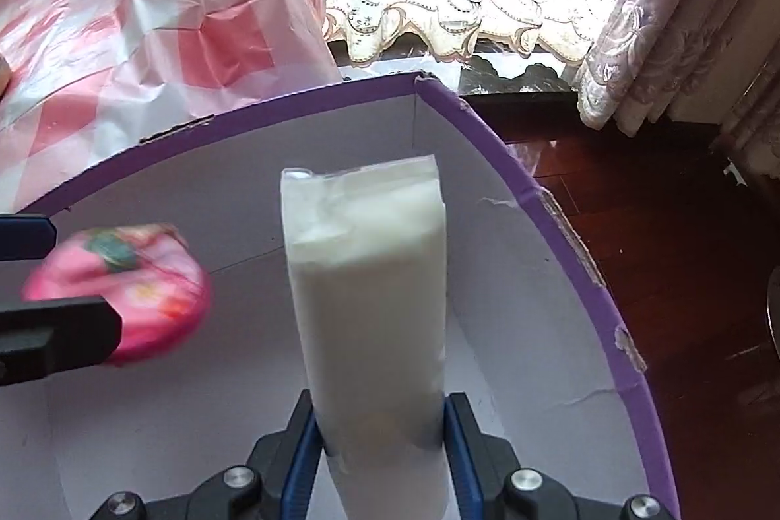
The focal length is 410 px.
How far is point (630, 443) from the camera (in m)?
0.120
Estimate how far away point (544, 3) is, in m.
0.737
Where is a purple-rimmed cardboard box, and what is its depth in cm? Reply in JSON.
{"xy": [352, 136], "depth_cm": 17.9}
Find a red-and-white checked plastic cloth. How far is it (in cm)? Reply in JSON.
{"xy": [167, 18], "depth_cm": 17.7}
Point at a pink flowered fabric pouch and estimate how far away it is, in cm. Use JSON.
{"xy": [134, 294], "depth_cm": 11.3}
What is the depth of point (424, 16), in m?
0.761
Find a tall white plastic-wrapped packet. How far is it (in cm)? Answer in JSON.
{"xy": [372, 307], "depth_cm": 8.1}
